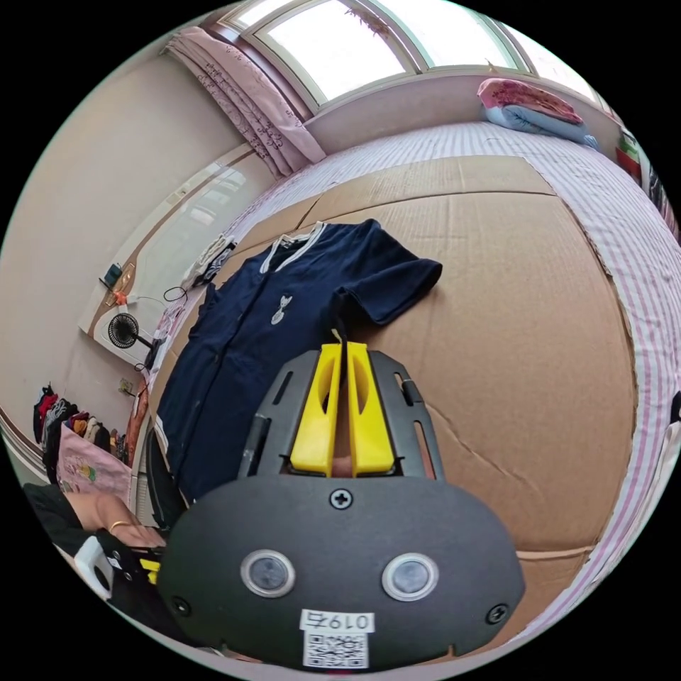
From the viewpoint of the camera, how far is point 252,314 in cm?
40.2

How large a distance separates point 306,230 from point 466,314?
0.510 meters

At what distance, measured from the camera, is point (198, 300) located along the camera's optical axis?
2.699 ft

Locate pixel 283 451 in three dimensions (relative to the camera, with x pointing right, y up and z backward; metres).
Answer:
(-0.019, -0.035, -0.061)

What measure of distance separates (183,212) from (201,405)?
1.789 meters

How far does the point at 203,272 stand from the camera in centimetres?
89.2

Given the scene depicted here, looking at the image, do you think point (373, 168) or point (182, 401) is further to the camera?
point (373, 168)

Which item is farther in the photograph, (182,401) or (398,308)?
(182,401)

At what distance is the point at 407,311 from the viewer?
0.230 m

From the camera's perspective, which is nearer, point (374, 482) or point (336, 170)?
point (374, 482)

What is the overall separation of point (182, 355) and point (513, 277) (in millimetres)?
821

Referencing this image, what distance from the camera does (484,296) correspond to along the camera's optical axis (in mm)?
187

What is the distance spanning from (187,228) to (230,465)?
1852mm

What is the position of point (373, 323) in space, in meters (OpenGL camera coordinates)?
(0.042, 0.029, -0.242)

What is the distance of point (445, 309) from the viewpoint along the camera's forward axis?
8.11 inches

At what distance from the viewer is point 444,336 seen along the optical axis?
0.193m

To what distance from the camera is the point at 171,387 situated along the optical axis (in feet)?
1.592

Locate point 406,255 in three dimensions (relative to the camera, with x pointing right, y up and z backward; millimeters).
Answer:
(96, 132, -259)

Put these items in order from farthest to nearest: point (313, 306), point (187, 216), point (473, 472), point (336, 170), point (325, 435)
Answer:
point (187, 216)
point (336, 170)
point (313, 306)
point (473, 472)
point (325, 435)

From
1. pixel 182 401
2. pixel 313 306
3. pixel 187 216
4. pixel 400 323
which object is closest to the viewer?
pixel 400 323

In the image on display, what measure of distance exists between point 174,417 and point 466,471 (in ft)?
2.018

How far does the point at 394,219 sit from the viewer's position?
1.115ft

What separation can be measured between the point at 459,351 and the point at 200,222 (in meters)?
1.997
